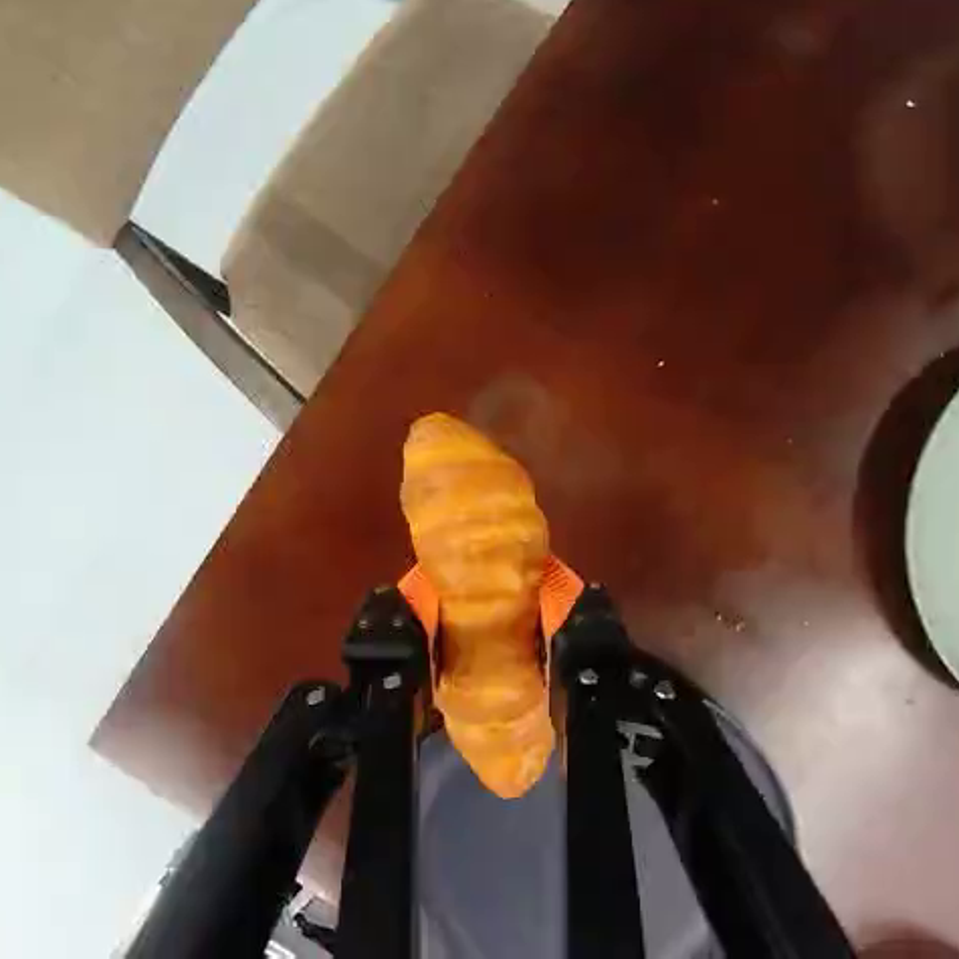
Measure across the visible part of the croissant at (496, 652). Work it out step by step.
Real size: about 13.1 cm
Edge pixels: (457, 420), (521, 792)
Size in the image = sqrt((521 - 457)^2 + (792 - 420)^2) = 377 px
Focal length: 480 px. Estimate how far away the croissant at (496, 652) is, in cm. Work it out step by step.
Distance from the camera = focal length * real size / size in the image = 480 * 13.1 / 377 = 16.7 cm
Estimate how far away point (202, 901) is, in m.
0.082
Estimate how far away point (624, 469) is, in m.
0.287
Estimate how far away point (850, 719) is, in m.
0.298
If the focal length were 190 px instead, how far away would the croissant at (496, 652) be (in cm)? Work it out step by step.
Distance from the camera = focal length * real size / size in the image = 190 * 13.1 / 377 = 6.6 cm
